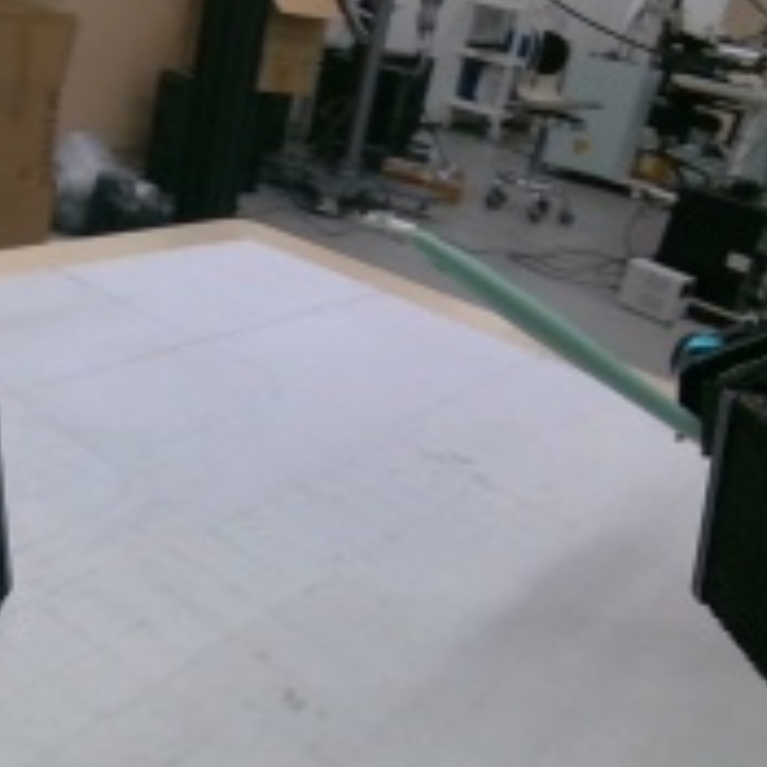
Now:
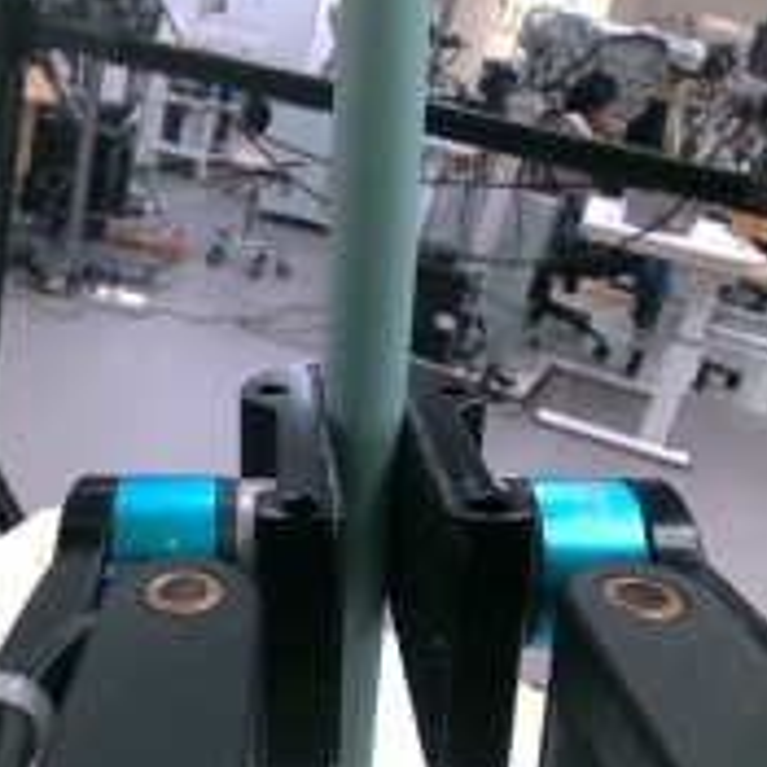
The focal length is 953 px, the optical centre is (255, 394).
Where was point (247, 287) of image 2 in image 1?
[525, 229]
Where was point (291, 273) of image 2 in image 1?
[574, 222]
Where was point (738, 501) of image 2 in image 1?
out of view
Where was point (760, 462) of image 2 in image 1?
out of view
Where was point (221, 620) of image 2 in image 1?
on the gripper
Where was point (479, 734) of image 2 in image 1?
on the gripper
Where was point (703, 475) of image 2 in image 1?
out of view
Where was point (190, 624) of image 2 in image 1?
on the gripper
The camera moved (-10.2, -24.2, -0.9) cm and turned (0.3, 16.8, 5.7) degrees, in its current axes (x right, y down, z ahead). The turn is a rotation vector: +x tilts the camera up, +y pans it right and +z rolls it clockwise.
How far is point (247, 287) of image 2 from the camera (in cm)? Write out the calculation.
Match in image 1: (525, 229)
Lens distortion: small
With the camera's turn undone = (525, 229) rotated by (-0.3, -16.8, -5.7) degrees = (222, 228)
Parallax in y = 228 − 287 = -59 px
Pixels from centre = 228 − 394 = -166 px
Depth = (focal length × move down − pixels from centre × move ahead) ÷ parallax = (953 × (-24.2) − (-166) × (-0.9)) ÷ (-59) = (-23062.6 − 149.4) ÷ (-59) = -23212 ÷ (-59) = 393.4 cm
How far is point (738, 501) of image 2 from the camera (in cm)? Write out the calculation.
Match in image 1: out of view, so can't triangulate
Depth ≈ 280.1 cm
